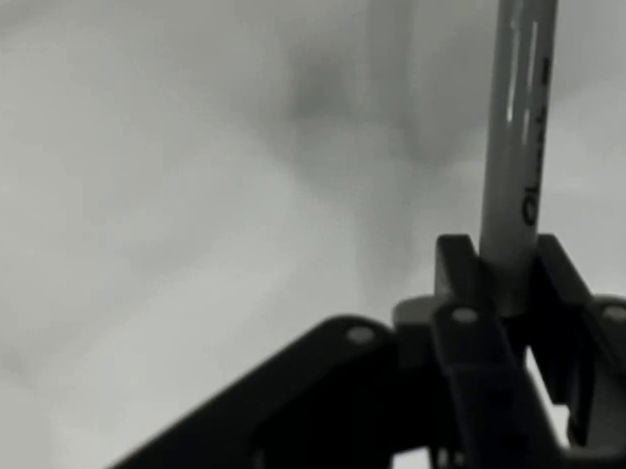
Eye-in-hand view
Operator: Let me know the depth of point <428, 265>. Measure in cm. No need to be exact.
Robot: 24 cm
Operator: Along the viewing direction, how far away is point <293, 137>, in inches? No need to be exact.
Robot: 9 in
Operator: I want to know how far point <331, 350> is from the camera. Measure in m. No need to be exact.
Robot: 0.12 m
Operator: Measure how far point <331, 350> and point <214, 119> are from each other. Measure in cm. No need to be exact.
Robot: 12 cm
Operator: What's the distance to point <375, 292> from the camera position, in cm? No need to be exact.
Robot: 25 cm
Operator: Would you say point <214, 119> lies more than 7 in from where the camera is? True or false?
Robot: true
